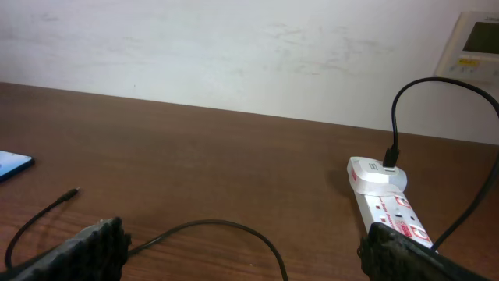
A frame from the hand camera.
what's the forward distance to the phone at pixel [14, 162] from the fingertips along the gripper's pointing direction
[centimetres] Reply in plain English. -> Along where the gripper points, the separation between its tips and the phone at pixel [14, 162] is 25.3 cm.
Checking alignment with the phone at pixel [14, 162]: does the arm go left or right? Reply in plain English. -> In this image, the phone at pixel [14, 162] sits on the gripper's left.
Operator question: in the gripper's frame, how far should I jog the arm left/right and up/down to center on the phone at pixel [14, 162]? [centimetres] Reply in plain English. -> The alignment correction needed for the phone at pixel [14, 162] in the gripper frame is 35.1 cm left and 11.6 cm down.
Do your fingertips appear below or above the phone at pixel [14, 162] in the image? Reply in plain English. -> The fingertips appear below the phone at pixel [14, 162] in the image.
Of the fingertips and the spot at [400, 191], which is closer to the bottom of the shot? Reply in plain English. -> The fingertips are nearer the bottom of the shot than the spot at [400, 191].
